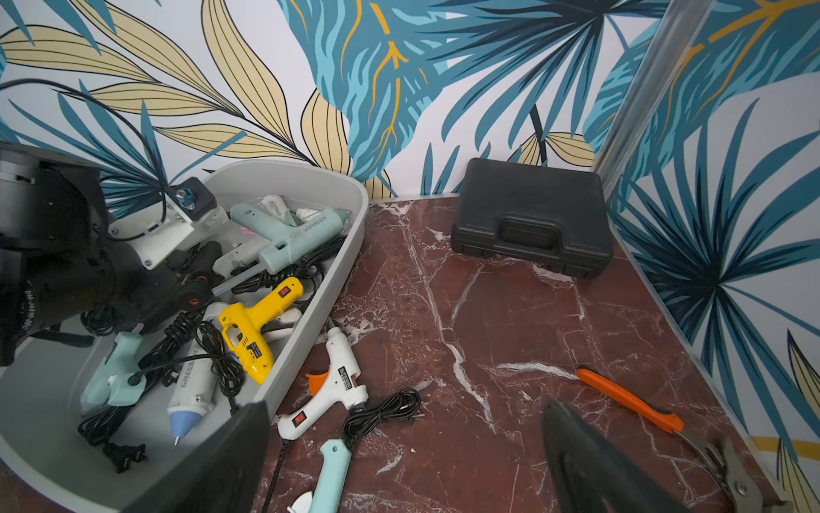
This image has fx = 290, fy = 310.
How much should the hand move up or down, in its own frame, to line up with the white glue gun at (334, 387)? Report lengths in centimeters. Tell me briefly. It's 21.9 cm down.
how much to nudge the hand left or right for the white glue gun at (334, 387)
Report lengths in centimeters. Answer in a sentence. The off-center distance of the white glue gun at (334, 387) from the gripper centerline is 8.9 cm to the left.
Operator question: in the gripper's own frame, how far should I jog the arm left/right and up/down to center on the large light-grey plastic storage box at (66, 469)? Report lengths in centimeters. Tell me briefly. It's 34.6 cm to the left and 22.9 cm down.
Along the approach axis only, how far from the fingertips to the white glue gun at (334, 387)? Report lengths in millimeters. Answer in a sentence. In the gripper's forward direction, the gap from the tips to the white glue gun at (334, 387) measures 193 mm.
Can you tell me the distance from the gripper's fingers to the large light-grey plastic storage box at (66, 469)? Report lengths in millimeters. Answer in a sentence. From the fingertips, the distance to the large light-grey plastic storage box at (66, 469) comes to 429 mm.
